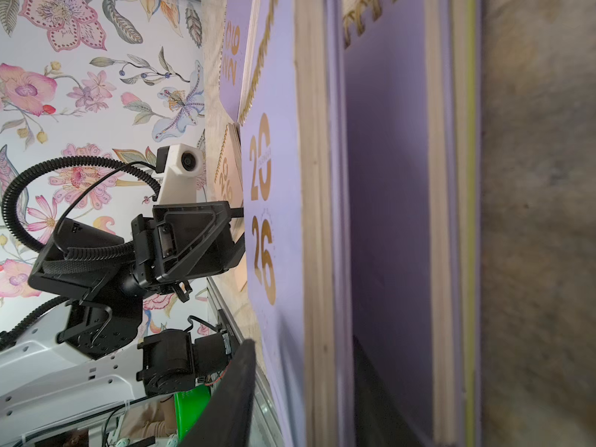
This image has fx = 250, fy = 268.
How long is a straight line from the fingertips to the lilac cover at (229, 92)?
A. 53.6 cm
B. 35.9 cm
B.
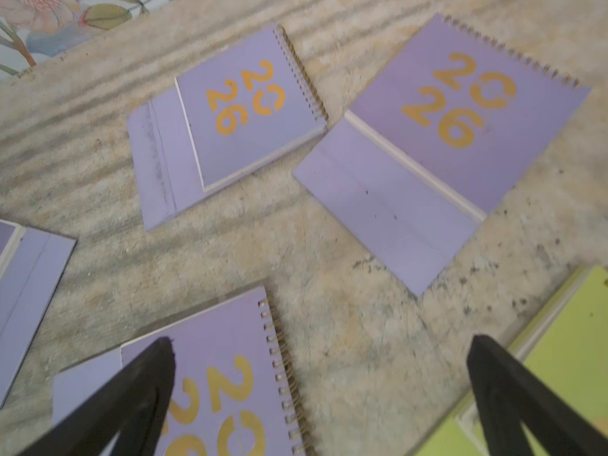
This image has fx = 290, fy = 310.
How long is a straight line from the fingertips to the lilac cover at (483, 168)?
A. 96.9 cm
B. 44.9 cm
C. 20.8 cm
C.
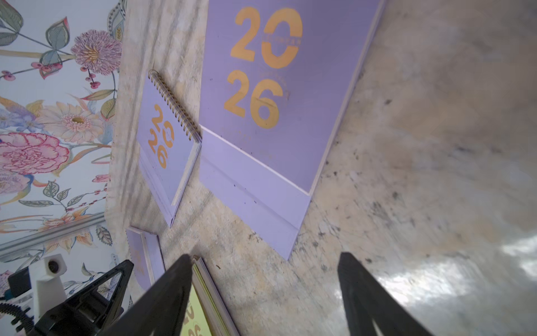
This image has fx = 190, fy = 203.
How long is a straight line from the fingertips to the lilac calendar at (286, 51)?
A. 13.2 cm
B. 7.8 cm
A.
